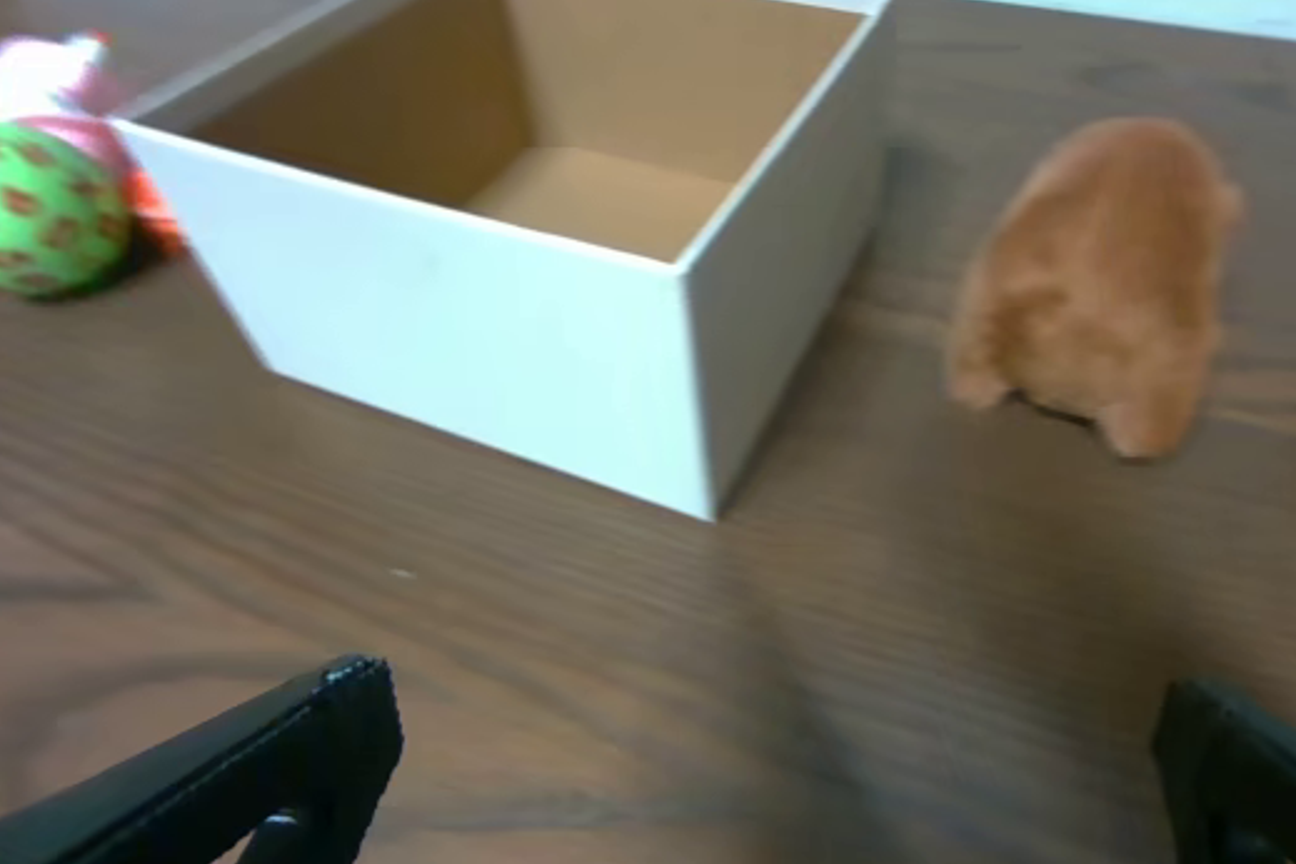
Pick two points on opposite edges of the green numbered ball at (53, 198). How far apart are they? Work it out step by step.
True span ≈ 6.1 cm
Edge pixels: (53, 138), (53, 293)
Span in the image = 293 - 138 = 155 px
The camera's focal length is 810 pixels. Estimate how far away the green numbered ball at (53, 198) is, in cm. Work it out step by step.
Distance from the camera = focal length * true span / span in the image = 810 * 6.1 / 155 = 31.9 cm
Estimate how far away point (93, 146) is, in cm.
34.1
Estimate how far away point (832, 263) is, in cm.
31.0
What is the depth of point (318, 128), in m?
0.30
